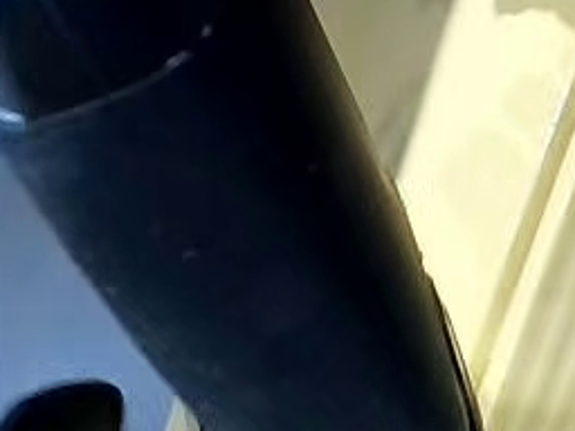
What's the z-distance of the spot at pixel (398,292) from the camera?
A: 5.5 inches B: 2.8 inches C: 1.4 inches D: 0.7 inches
B
Estimate the camera's range to the spot at pixel (216,207).
A: 2.3 inches B: 1.5 inches
A
What's the distance to the spot at pixel (295,389) from the camera position?
A: 5.7 inches B: 2.8 inches C: 11.3 inches
B
I'd like the distance from the camera to the spot at pixel (207,393).
A: 2.9 inches B: 4.4 inches C: 10.3 inches D: 6.8 inches
A
